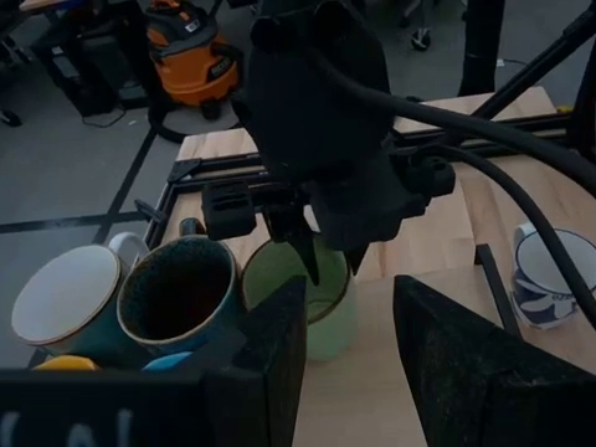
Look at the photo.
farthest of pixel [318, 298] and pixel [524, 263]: Pixel [524, 263]
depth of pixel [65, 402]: 3.5 centimetres
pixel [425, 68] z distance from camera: 241.3 centimetres
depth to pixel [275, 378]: 6.5 centimetres
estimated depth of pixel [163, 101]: 283.5 centimetres
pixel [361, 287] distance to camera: 41.4 centimetres
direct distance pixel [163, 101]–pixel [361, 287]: 277.1 centimetres
